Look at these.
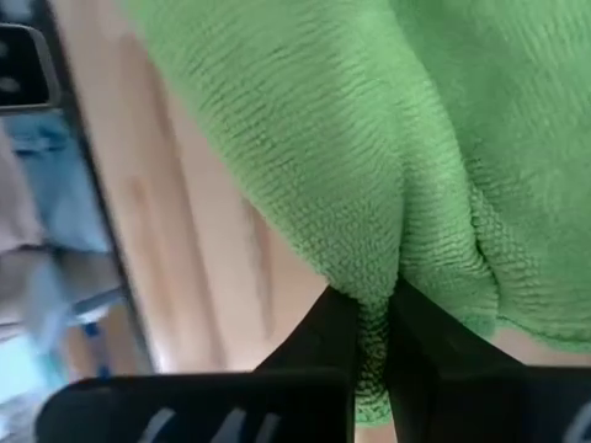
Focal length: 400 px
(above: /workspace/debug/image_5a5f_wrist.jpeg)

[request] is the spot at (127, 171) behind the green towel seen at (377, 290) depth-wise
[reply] Yep
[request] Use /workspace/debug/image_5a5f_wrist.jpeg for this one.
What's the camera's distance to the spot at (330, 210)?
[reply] 3.7 inches
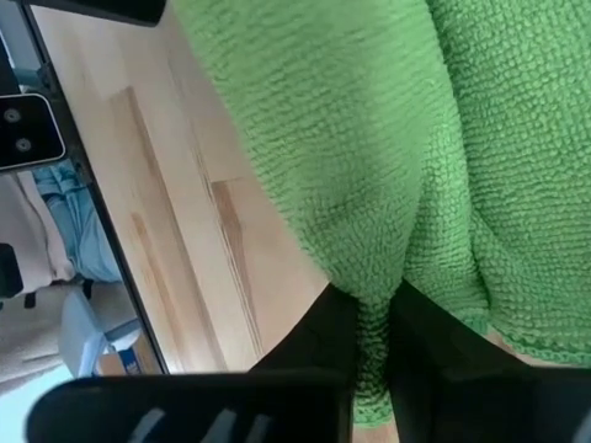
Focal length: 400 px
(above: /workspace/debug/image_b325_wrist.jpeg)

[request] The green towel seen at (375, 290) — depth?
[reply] 3.5 inches
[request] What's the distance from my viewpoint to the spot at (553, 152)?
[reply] 3.4 inches
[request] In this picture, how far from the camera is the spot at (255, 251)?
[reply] 7.3 inches
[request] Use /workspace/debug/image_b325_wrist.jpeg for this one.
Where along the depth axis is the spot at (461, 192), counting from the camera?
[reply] 3.9 inches
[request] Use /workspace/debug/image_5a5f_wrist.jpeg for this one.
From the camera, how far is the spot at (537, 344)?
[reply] 4.0 inches
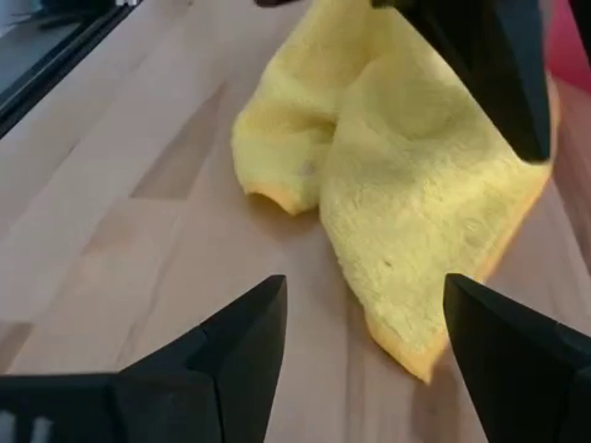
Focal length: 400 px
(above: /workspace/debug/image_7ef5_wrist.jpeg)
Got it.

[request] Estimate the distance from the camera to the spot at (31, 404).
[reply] 1.5 inches
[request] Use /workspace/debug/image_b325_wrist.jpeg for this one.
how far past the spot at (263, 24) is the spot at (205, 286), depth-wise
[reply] 5.9 inches
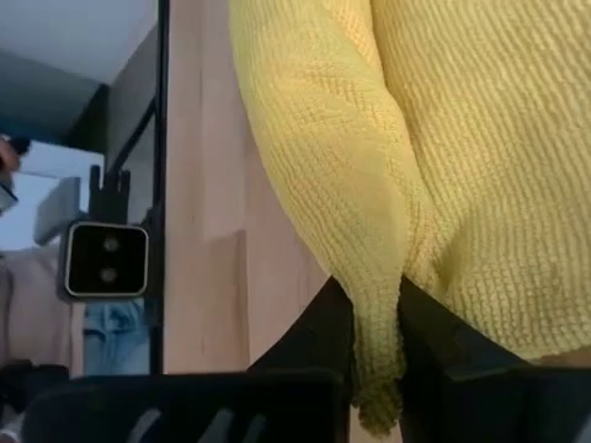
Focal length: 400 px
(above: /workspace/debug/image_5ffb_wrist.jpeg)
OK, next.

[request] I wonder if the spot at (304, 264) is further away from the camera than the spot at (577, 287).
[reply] Yep
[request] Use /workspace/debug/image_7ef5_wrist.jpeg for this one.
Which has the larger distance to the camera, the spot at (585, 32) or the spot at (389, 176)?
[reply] The spot at (389, 176)
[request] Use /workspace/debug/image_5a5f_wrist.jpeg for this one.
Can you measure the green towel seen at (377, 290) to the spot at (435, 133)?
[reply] 1.6 inches
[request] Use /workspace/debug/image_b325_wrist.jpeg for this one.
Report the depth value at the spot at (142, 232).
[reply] 10.4 inches
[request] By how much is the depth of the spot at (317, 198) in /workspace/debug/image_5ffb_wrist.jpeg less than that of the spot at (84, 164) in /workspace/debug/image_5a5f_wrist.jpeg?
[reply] 6.7 inches
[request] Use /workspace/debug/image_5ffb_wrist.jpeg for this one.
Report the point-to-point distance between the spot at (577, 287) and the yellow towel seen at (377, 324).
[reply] 1.7 inches
